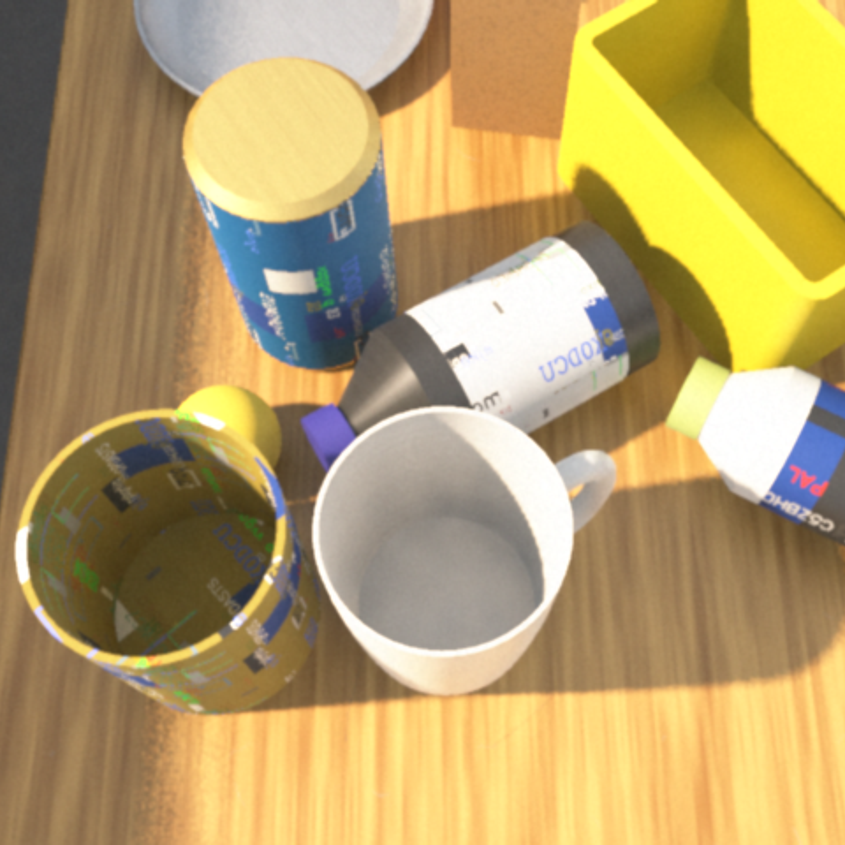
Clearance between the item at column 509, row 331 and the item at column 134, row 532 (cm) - 2.3 cm
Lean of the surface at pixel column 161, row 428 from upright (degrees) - 0 degrees
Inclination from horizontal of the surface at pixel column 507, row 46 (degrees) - 90 degrees
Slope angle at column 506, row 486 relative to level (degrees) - 87 degrees
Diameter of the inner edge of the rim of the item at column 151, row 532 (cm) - 7.6 cm
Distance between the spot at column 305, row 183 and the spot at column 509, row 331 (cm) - 9.3 cm
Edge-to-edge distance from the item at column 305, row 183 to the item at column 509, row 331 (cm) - 0.8 cm
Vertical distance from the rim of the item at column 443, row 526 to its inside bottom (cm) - 9.6 cm
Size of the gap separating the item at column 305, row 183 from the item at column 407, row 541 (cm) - 7.0 cm
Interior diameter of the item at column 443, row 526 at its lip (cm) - 7.6 cm
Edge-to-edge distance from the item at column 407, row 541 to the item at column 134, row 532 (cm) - 0.9 cm
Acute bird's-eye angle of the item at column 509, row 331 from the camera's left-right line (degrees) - 30 degrees
